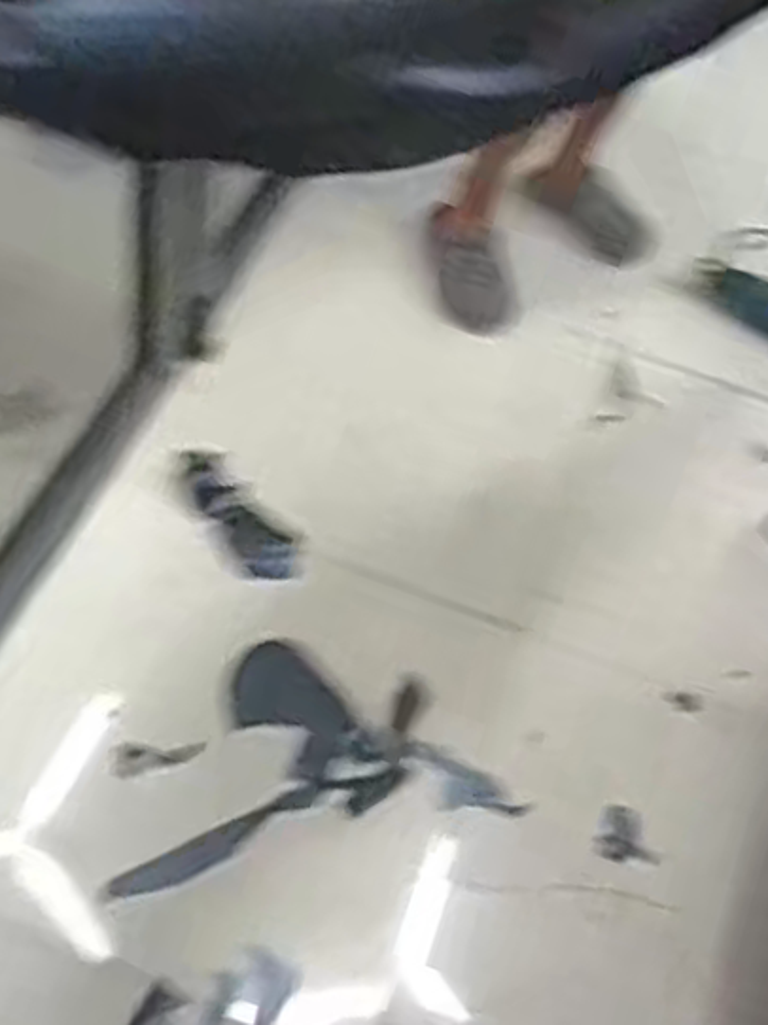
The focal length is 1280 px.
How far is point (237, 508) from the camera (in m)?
1.738
